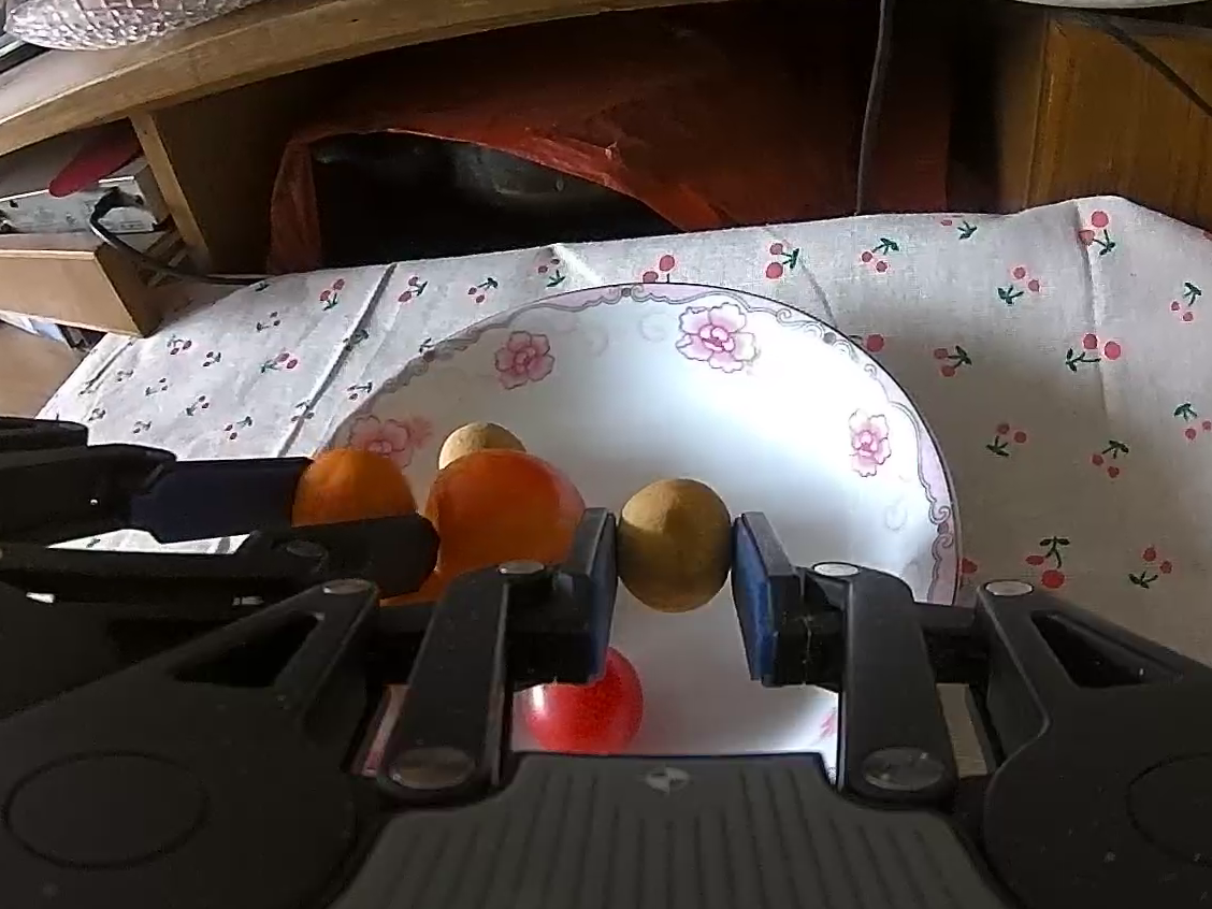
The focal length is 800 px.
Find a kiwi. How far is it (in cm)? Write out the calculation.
Position in the image: (674, 527)
Edges: (675, 479), (675, 611)
Apparent size = 611 - 479 = 132 px
True size ≈ 2.4 cm
Distance = focal length × true size / apparent size = 800 × 2.4 / 132 = 14.5 cm
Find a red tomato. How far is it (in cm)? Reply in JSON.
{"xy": [596, 716], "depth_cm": 16.1}
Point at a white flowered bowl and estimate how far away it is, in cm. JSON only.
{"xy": [626, 386], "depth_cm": 25.2}
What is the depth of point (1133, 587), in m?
0.178
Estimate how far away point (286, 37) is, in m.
0.261
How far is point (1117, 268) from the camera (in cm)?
23.2
